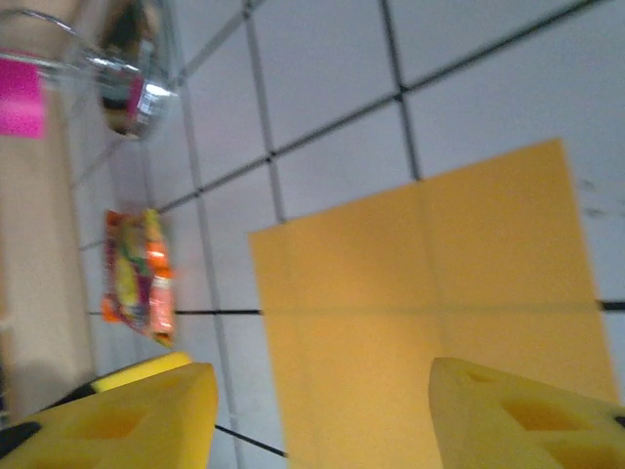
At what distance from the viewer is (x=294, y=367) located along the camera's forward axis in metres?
0.250

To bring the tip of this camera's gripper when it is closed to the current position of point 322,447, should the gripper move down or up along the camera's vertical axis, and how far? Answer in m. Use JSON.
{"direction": "down", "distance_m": 0.094}

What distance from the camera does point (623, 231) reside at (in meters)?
0.124

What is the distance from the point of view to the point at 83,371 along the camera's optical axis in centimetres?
64.9

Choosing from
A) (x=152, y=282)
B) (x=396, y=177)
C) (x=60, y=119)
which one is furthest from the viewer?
(x=60, y=119)

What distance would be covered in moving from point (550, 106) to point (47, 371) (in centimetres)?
75.2

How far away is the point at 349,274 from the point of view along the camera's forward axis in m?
0.210

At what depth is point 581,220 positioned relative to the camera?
0.432 feet

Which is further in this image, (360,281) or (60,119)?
(60,119)

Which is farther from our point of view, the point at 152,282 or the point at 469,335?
the point at 152,282

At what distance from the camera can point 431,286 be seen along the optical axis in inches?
6.89

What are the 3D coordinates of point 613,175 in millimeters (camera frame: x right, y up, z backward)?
(98, 21, -124)

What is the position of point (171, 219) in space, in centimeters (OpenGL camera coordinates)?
(-13.3, 1.8, -36.3)

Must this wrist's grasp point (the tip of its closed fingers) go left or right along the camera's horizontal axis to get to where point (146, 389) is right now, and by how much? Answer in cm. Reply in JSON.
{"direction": "left", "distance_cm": 3.5}

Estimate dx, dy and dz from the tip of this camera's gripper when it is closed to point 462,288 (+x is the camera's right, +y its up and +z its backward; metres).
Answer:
(0.062, 0.013, -0.071)

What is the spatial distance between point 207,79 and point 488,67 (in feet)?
0.713

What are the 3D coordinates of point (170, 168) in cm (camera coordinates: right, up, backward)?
(-13.1, 6.5, -35.5)

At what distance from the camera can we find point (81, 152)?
56.3 centimetres

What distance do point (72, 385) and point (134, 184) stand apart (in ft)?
1.395

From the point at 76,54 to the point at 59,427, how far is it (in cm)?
62.7

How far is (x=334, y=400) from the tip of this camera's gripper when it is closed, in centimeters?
14.7

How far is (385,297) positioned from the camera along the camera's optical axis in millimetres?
194

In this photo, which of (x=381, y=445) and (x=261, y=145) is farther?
(x=261, y=145)

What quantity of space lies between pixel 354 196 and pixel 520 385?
140 millimetres

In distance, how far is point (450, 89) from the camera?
0.160 m

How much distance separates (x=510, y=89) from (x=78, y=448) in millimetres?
165

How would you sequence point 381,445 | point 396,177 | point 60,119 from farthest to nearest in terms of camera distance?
1. point 60,119
2. point 381,445
3. point 396,177
